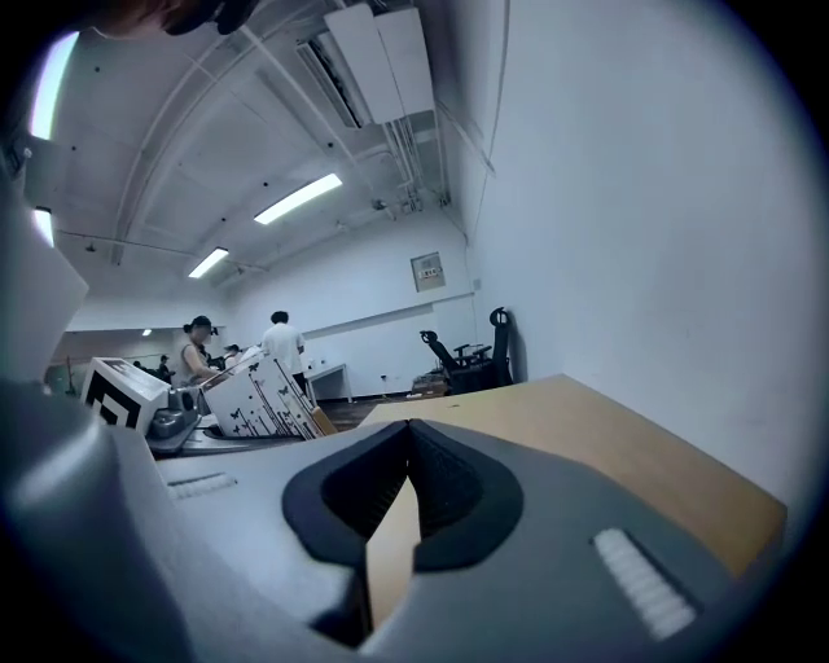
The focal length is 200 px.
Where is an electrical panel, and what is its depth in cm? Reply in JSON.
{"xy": [428, 271], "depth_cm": 280.1}
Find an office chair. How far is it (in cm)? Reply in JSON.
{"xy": [503, 352], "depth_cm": 145.6}
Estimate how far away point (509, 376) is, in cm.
150.1
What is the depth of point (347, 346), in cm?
319.5
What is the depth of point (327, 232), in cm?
288.7
